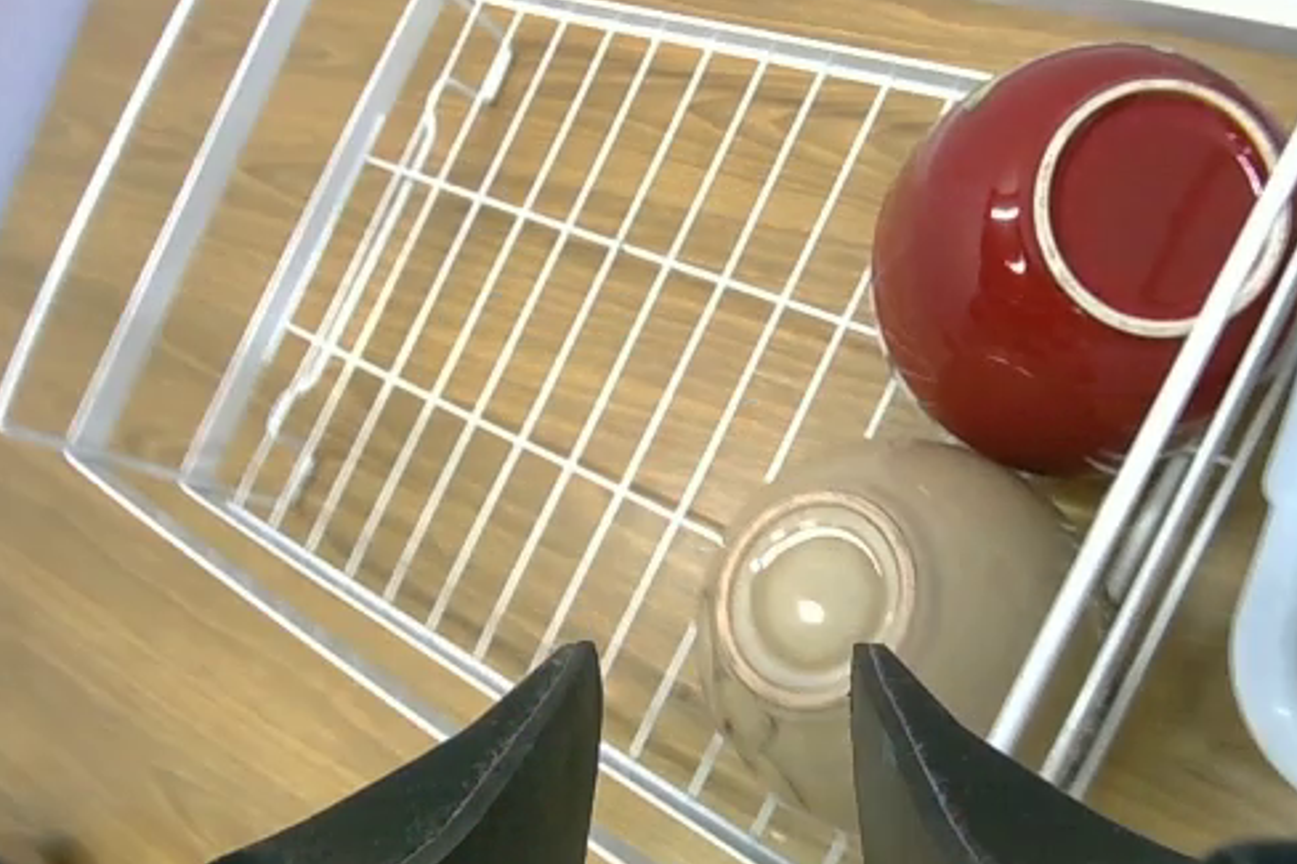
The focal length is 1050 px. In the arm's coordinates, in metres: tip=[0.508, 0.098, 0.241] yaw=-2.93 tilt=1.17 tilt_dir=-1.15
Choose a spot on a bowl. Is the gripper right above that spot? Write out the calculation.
Bowl: pixel (1056, 227)
Going straight down, the gripper lands at: (1037, 739)
Offset right in the image ≈ 0.038 m
Offset up in the image ≈ 0.107 m
Image right, in the arm's axes = (cos(yaw), sin(yaw)) = (cos(-2.93), sin(-2.93)) = (-0.978, -0.210)
Image up, in the arm's axes = (-sin(yaw), cos(yaw)) = (0.210, -0.978)
Move = offset right × image right + offset up × image up = 0.038 × (-0.978, -0.210) + 0.107 × (0.210, -0.978) = (-0.015, -0.113) m
Target = tip + move = (0.508, 0.098) + (-0.015, -0.113) = (0.493, -0.015) m
Length of the move = √((-0.015)² + (-0.113)²) = 0.114 m
Lined up (within 0.02 m)? 0.114 ≥ 0.02, so no
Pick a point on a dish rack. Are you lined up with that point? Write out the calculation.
Dish rack: pixel (559, 307)
Going straight down, the gripper lands at: (1037, 739)
Offset right in the image ≈ -0.196 m
Offset up in the image ≈ 0.196 m
Image right, in the arm's axes = (cos(yaw), sin(yaw)) = (cos(-2.93), sin(-2.93)) = (-0.978, -0.210)
Image up, in the arm's axes = (-sin(yaw), cos(yaw)) = (0.210, -0.978)
Move = offset right × image right + offset up × image up = -0.196 × (-0.978, -0.210) + 0.196 × (0.210, -0.978) = (0.233, -0.151) m
Target = tip + move = (0.508, 0.098) + (0.233, -0.151) = (0.741, -0.053) m
Length of the move = √(0.233² + (-0.151)²) = 0.278 m
Lined up (within 0.02 m)? 0.278 ≥ 0.02, so no
